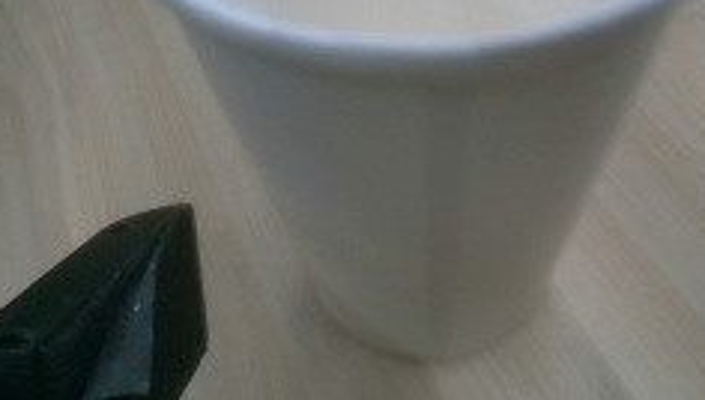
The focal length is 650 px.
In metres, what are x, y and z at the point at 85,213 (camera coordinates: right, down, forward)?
(-0.063, 0.003, 0.162)

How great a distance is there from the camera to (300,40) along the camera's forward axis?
0.057 meters

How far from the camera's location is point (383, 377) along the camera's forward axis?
130 millimetres

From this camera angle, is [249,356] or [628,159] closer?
[249,356]

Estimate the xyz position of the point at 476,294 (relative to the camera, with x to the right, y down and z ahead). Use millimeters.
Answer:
(20, 15, 102)

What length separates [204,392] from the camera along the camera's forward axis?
13.2 centimetres

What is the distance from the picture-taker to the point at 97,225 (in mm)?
160

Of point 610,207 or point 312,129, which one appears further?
point 610,207

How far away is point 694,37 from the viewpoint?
0.596ft

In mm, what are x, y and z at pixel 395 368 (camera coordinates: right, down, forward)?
(9, 34, 131)

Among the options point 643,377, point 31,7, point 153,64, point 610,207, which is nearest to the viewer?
point 643,377

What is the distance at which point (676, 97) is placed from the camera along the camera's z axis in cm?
16.8

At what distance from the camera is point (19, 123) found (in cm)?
18.3

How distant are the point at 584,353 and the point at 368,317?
46 millimetres

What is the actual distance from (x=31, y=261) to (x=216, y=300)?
4.5cm

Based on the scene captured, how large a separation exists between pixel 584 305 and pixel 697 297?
25 mm

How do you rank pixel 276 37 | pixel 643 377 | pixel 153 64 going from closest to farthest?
pixel 276 37
pixel 643 377
pixel 153 64

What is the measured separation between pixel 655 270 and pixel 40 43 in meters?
0.184

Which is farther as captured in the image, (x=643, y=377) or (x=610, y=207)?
(x=610, y=207)

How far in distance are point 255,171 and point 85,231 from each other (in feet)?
0.136

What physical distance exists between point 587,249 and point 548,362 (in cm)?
2.9

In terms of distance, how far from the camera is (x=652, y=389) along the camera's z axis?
12.3 centimetres

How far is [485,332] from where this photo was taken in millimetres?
120
